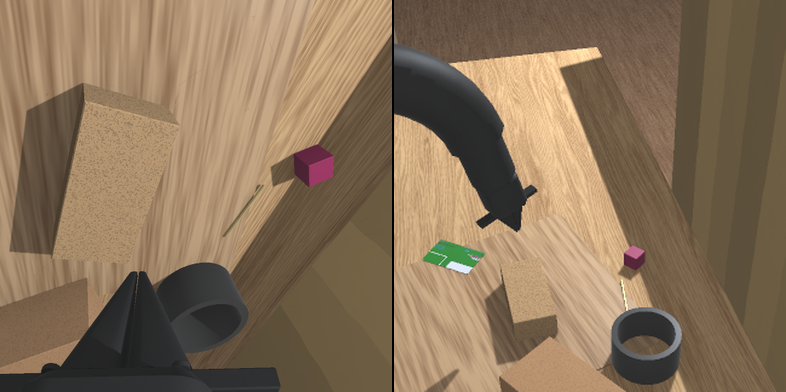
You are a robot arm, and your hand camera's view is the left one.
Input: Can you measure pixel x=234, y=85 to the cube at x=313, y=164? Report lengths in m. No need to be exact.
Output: about 0.10 meters
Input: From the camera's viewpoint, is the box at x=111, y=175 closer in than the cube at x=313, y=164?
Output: yes
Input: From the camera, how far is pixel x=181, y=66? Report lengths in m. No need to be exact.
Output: about 0.21 meters
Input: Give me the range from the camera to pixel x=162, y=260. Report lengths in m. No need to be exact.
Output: about 0.32 meters
